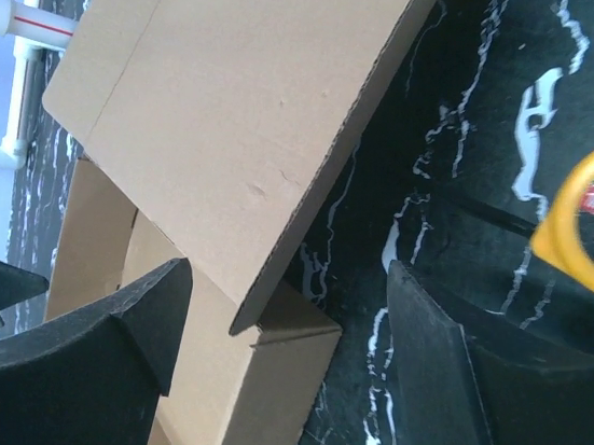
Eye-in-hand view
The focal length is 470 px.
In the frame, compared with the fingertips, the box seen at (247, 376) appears lower.
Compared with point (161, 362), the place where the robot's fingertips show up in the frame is higher.
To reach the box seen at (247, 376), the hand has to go left.
